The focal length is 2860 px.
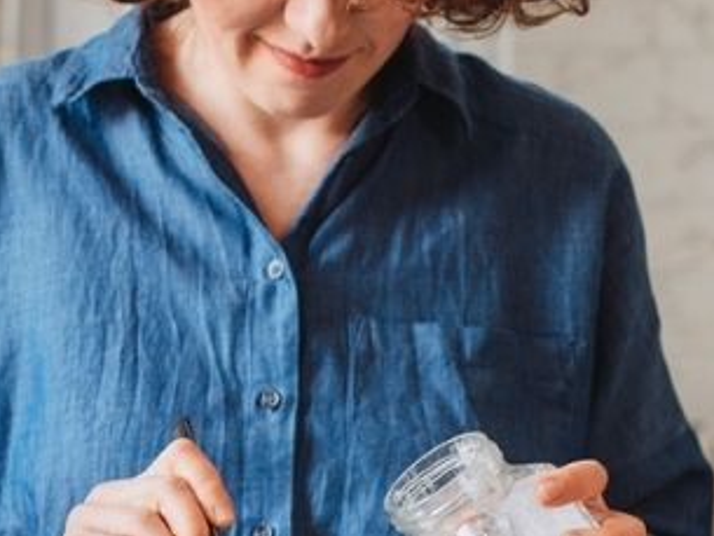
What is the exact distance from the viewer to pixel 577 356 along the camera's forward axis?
180cm

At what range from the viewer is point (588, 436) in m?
1.82

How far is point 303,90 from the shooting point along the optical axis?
1.65 metres

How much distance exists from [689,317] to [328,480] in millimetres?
1822

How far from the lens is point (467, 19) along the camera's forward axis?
1.75 metres

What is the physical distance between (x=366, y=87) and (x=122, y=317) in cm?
22

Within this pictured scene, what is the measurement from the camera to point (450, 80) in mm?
1801

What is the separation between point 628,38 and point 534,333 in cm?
173

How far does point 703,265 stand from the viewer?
3.48 metres

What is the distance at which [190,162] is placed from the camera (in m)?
1.76

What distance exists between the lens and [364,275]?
1.75 m

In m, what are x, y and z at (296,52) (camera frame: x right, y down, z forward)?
(-0.03, -0.12, 1.62)

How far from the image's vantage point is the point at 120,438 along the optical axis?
5.66 ft

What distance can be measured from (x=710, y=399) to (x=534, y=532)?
2076 mm

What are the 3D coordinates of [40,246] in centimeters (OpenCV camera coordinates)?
(-20, -1, 176)

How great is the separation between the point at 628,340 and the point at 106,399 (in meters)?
0.34

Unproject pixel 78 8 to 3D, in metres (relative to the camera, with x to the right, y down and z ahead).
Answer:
(-0.32, -0.30, 3.26)
